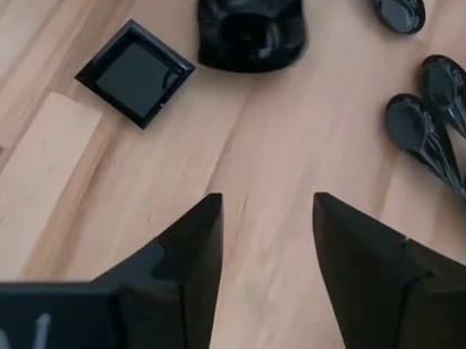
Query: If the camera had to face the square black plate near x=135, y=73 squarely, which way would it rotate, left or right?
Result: left
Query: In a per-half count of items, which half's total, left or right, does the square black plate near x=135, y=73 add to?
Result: left
